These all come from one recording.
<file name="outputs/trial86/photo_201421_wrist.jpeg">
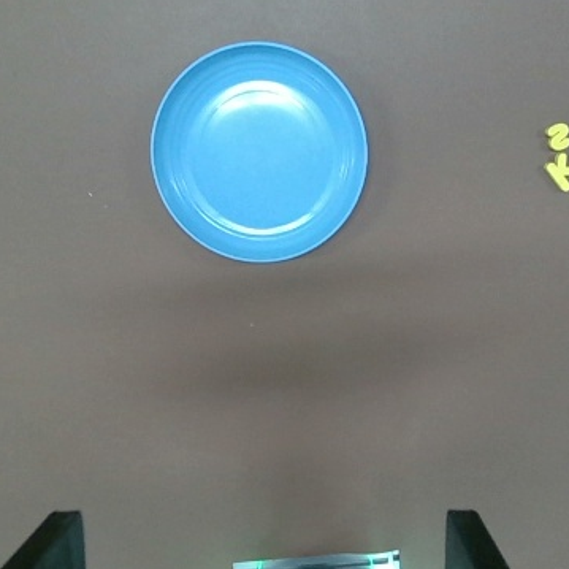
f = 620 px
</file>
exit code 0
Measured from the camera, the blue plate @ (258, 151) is 578mm away.
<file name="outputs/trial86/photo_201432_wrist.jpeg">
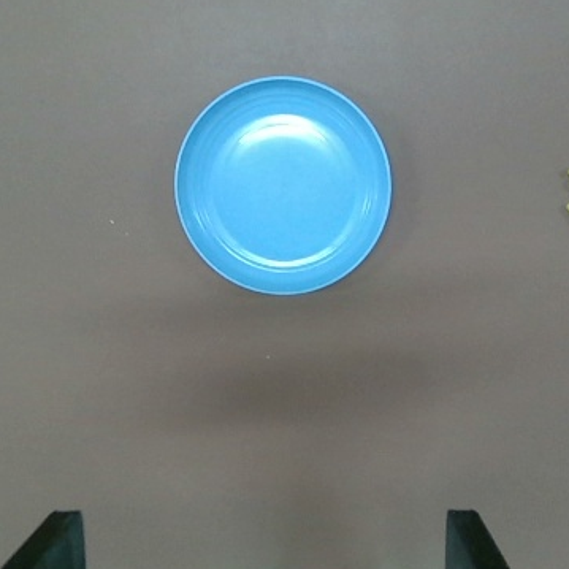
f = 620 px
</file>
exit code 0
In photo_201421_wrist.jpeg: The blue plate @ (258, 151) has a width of 200mm.
